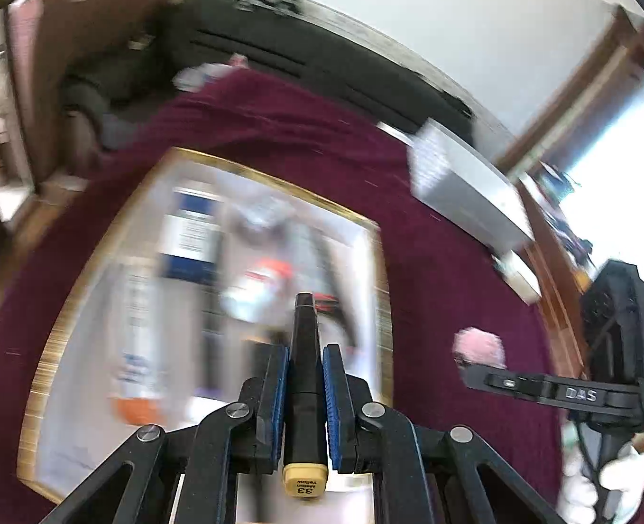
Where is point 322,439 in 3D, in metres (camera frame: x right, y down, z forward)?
(0.001, 0.054, 0.078)

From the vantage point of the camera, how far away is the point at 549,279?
0.959m

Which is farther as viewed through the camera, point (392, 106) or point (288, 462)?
point (392, 106)

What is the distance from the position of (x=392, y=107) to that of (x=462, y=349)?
1405 mm

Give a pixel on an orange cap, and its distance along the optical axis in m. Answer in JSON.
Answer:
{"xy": [136, 411], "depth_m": 0.134}

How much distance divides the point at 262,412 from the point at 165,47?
4.924 ft

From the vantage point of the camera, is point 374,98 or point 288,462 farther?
point 374,98

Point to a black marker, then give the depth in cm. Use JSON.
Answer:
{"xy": [305, 354], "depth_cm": 11.1}

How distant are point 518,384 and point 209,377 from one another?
0.219 metres

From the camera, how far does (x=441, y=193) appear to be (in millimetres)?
478

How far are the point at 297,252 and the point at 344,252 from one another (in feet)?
0.271

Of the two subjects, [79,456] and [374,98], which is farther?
[374,98]

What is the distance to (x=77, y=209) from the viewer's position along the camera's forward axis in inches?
7.39

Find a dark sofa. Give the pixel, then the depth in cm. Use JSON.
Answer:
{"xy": [310, 55], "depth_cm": 109.9}

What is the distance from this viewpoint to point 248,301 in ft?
0.687

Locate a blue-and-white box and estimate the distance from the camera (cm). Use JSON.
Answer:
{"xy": [194, 235], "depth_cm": 20.7}

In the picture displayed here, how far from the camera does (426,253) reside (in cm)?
41.8

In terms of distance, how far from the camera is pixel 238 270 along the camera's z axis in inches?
9.74

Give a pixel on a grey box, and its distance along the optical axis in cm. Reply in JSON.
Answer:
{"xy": [466, 192], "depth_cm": 46.1}

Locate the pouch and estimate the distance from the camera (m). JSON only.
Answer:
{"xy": [478, 347], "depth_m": 0.190}

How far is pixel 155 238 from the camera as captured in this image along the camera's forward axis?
0.220 metres

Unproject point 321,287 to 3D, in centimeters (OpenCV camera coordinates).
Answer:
(0.0, 2.2, 25.1)

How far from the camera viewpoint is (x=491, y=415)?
30.1 centimetres
